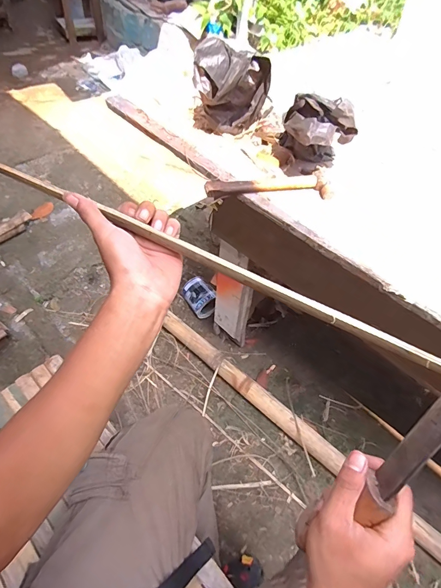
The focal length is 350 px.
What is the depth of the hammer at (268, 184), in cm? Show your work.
Opposite edges: (205, 184), (330, 183)
Real span across the view ≈ 24.2 cm
Span in the image = √((330 - 205)² + (184 - 183)²) = 125 px
Depth = focal length × real span / span in the image = 350 × 24.2 / 125 = 67.8 cm
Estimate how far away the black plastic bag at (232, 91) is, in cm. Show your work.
Opposite edges: (232, 39), (232, 134)
Real span across the view ≈ 19.8 cm
Span in the image = 134 - 39 = 95 px
Depth = focal length × real span / span in the image = 350 × 19.8 / 95 = 72.9 cm
